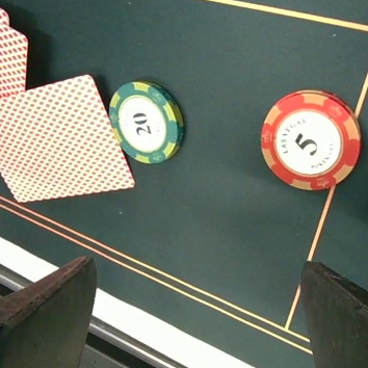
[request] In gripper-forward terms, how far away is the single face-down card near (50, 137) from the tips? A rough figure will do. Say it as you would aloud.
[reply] ninety-four millimetres
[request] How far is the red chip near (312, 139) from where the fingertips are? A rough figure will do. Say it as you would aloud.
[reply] sixty-seven millimetres
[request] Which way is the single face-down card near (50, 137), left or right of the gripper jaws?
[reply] left
